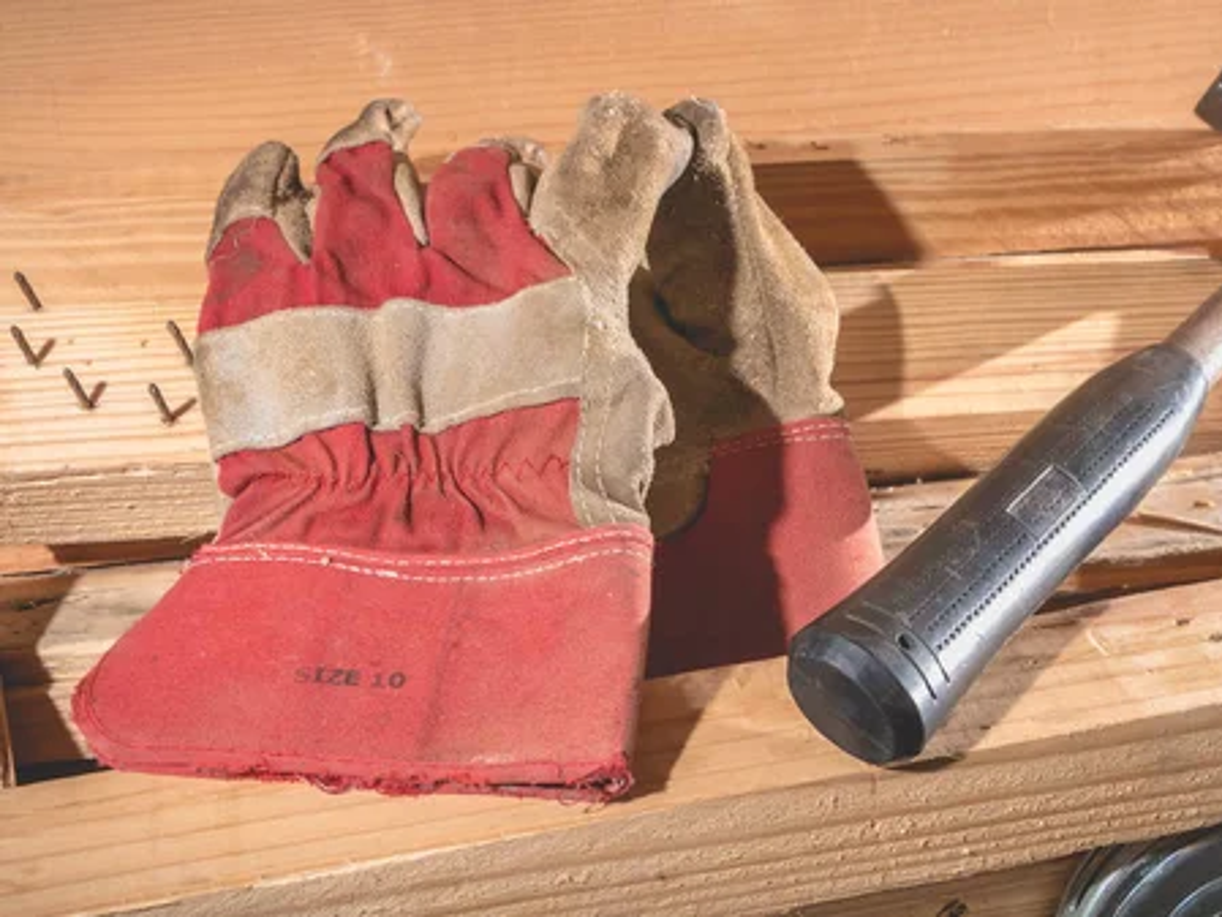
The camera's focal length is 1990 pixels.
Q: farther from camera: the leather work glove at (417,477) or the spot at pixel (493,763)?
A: the leather work glove at (417,477)
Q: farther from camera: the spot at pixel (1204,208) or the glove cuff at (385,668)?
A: the spot at pixel (1204,208)
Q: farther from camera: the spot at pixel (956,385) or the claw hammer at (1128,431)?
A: the spot at pixel (956,385)
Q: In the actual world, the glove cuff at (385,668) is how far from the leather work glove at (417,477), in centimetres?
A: 7.8 cm
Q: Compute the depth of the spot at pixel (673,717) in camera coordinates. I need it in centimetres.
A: 55.7 cm
